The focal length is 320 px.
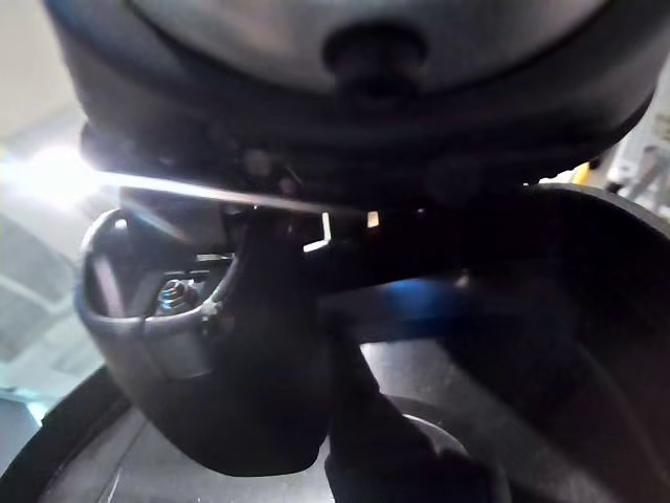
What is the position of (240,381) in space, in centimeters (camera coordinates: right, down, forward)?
(-2.0, 2.5, 6.4)

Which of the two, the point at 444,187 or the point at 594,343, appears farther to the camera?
the point at 594,343

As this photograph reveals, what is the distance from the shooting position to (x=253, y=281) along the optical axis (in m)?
0.063

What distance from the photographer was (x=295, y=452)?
0.270 feet

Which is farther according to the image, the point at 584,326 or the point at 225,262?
the point at 584,326

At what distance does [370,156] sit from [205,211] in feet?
0.111

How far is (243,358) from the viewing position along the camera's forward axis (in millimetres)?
63

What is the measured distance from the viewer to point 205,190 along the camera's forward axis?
0.200ft

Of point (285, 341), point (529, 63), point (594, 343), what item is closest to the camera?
point (529, 63)

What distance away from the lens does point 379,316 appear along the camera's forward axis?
5.39 inches

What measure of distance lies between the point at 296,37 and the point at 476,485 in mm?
118

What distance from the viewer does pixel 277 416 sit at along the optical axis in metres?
0.075

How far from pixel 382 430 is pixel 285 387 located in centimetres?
4.3

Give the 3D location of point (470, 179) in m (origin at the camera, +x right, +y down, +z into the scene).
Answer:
(0.028, -0.016, 0.068)

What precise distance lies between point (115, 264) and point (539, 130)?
88 mm

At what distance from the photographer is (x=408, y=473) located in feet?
0.303

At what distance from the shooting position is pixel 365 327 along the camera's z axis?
0.135 metres

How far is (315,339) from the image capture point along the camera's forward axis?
0.082 meters

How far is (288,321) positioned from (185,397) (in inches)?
0.98

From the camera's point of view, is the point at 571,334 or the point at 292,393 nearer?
the point at 292,393

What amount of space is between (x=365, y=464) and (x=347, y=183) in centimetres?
8.2

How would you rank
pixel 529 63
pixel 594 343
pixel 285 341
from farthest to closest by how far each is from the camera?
pixel 594 343 > pixel 285 341 > pixel 529 63

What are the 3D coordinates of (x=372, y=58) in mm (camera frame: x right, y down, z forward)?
(5, -30, 48)
